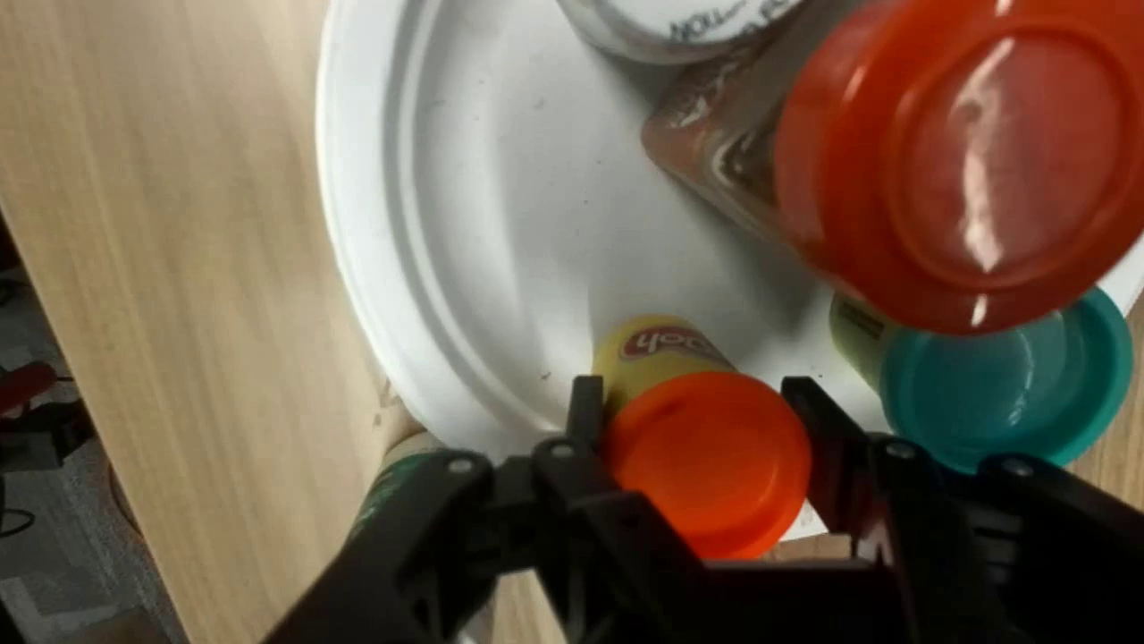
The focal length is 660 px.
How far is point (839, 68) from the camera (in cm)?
7.5
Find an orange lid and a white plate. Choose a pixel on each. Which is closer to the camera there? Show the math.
Orange lid: at (704, 441), depth ≈ 14.1 cm
White plate: at (518, 235), depth ≈ 18.2 cm
Depths: 14.1 < 18.2
Closer to the camera: orange lid
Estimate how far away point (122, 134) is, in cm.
17.2
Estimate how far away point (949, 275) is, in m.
0.077
